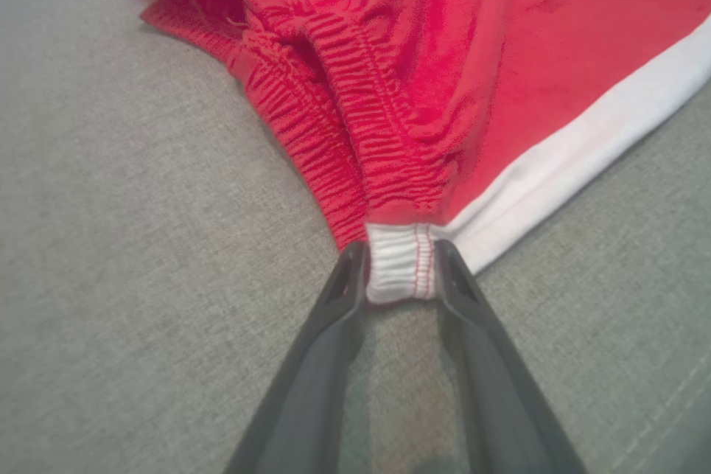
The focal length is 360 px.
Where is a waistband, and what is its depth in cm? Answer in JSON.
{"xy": [401, 265], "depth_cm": 9.7}
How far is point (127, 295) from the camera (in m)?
0.10
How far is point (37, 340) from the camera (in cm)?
9.2
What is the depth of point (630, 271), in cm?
11.3
